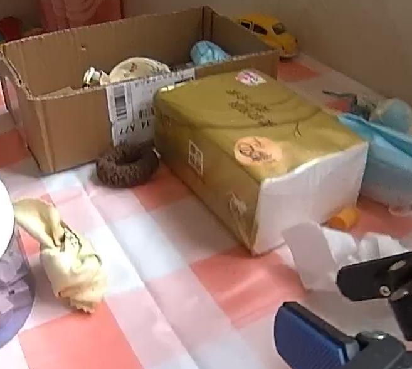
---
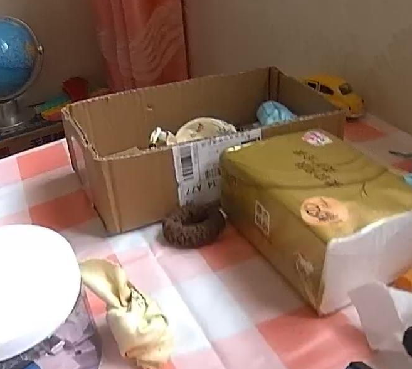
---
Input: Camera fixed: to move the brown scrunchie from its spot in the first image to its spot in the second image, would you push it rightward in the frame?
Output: yes
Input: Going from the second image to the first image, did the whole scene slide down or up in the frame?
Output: up
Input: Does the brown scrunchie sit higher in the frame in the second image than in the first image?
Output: no
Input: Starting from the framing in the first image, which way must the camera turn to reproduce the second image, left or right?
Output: left
